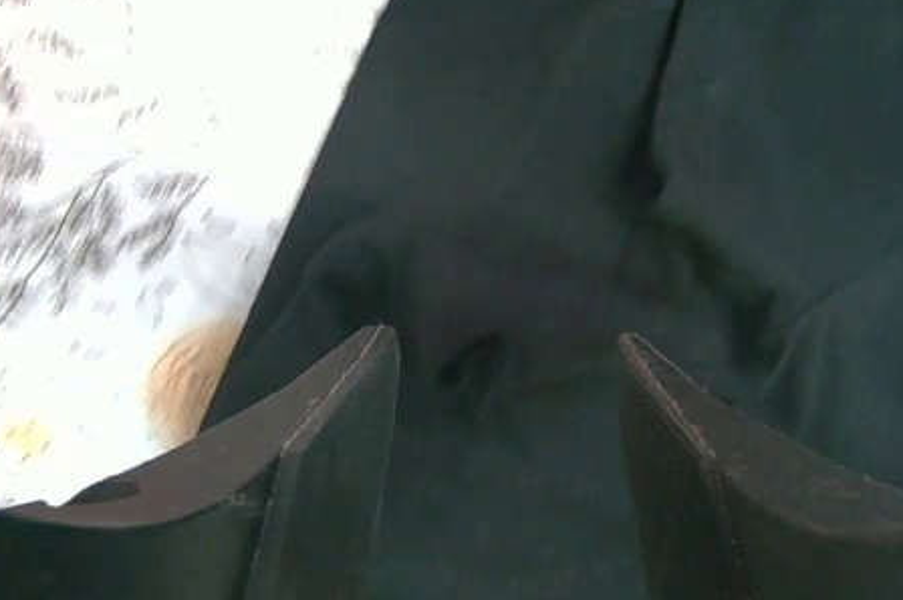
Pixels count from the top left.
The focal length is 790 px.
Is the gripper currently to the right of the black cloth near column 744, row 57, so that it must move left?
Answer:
no
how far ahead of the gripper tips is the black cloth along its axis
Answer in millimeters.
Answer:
127
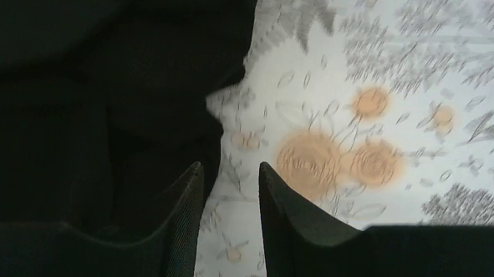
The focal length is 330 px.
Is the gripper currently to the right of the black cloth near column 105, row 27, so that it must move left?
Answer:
yes
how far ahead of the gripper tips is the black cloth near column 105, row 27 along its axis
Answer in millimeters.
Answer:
29
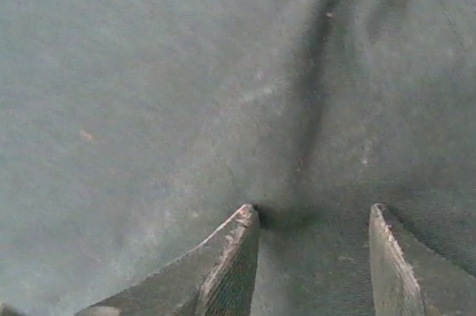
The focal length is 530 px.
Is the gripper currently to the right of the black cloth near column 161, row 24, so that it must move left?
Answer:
yes
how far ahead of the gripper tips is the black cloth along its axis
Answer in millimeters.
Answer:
61
